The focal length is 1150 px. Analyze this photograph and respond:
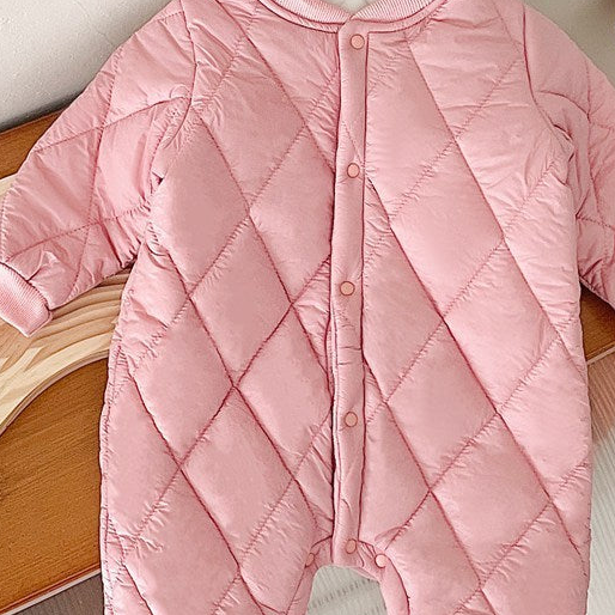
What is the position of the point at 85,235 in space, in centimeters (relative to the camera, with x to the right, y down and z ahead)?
(-19, -6, 99)

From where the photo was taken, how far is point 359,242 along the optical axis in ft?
3.16

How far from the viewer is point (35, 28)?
102cm

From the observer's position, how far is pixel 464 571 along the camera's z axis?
95 centimetres

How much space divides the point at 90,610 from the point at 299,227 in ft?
1.24

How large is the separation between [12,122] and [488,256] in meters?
0.49

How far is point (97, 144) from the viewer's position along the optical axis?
99cm

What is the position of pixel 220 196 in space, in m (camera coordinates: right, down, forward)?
(-0.07, -0.09, 0.95)

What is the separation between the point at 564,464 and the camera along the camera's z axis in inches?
37.7

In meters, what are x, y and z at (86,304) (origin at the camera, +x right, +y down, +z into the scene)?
(-0.20, 0.00, 1.03)

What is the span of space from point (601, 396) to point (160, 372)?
42 cm

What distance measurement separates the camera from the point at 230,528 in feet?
3.08

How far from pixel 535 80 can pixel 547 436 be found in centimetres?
30

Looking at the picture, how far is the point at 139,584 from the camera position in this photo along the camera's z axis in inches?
36.4

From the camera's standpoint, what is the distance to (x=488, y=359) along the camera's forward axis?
966mm

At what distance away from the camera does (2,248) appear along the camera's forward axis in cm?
96

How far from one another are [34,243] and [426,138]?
1.13 feet

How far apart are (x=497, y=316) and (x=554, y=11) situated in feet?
1.83
